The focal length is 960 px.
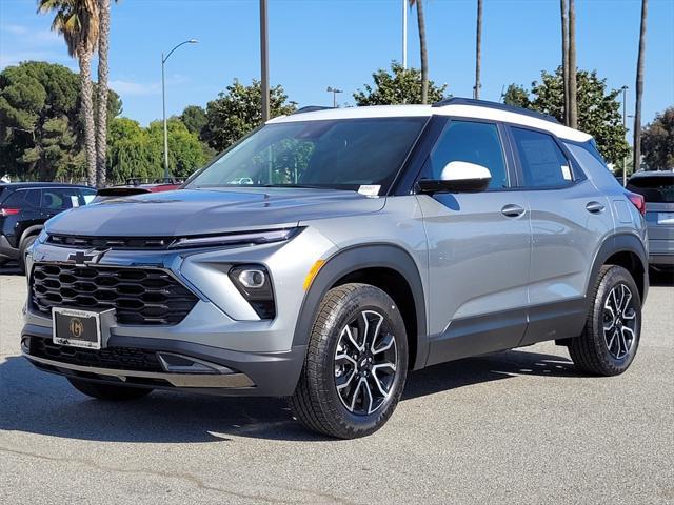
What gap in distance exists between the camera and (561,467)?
466cm

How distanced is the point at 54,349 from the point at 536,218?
3.08 metres

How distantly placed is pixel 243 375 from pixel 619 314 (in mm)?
3549

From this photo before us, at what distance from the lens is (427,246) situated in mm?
5355

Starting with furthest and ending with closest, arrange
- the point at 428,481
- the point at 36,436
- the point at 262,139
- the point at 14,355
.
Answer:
the point at 14,355
the point at 262,139
the point at 36,436
the point at 428,481

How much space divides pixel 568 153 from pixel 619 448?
2576 millimetres

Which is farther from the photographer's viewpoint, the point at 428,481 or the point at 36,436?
the point at 36,436

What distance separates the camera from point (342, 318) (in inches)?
192

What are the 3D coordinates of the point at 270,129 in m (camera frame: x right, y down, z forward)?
(-0.46, -0.84, 6.57)

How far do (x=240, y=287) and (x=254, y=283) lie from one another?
0.07 m

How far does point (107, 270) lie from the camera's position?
4.76 m

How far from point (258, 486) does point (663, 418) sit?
2.70m

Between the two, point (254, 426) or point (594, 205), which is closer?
point (254, 426)

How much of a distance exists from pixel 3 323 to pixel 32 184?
764cm

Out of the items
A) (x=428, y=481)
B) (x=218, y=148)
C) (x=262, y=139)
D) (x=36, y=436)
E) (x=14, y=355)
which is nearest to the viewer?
(x=428, y=481)

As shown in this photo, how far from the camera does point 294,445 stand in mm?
5004

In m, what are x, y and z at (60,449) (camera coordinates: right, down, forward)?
(-1.42, 1.01, 4.95)

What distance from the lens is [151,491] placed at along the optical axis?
4234 mm

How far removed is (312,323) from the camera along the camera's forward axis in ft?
15.6

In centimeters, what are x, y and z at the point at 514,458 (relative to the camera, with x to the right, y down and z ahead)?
(89, 103, 482)

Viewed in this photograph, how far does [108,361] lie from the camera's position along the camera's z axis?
4828mm

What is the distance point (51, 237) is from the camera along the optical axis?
5.17 metres
